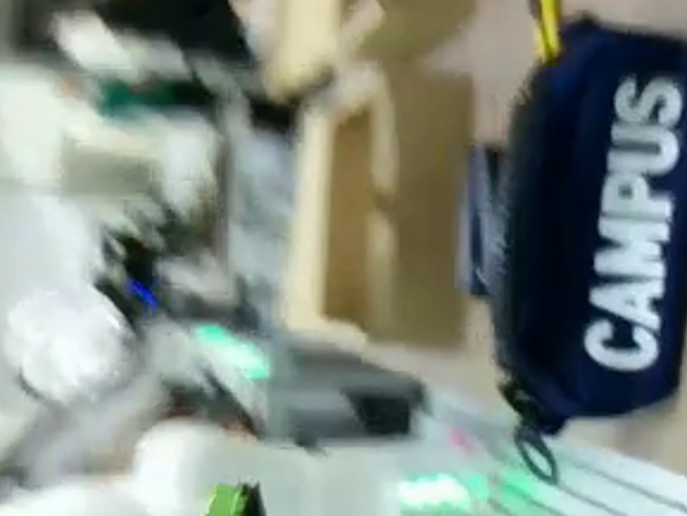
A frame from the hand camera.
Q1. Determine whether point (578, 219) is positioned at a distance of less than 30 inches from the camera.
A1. yes

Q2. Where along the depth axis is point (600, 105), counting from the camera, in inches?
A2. about 16.5 inches

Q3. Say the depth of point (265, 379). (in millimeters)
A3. about 2516 millimeters

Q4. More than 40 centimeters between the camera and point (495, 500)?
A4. yes

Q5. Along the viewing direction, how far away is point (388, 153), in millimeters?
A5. about 722 millimeters

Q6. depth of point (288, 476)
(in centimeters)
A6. about 99.3 centimeters

